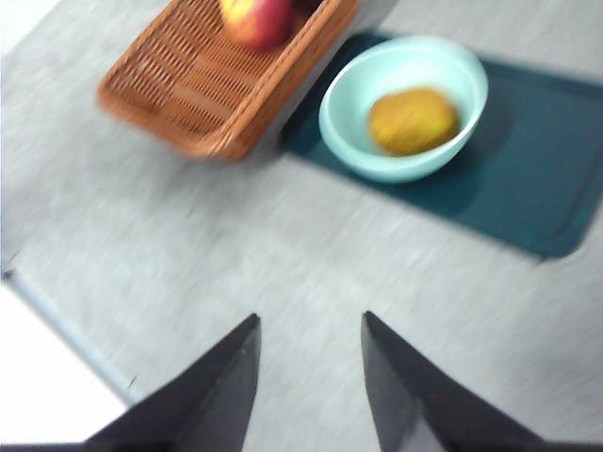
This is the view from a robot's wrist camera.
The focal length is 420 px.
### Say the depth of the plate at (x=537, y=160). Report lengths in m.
0.328 meters

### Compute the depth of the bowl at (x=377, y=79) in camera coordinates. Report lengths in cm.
36.9 centimeters

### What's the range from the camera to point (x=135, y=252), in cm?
40.9 centimeters

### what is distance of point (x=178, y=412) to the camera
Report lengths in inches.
2.9 inches

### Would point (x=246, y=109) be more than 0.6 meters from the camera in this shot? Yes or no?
No

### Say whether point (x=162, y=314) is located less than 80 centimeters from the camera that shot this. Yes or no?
Yes

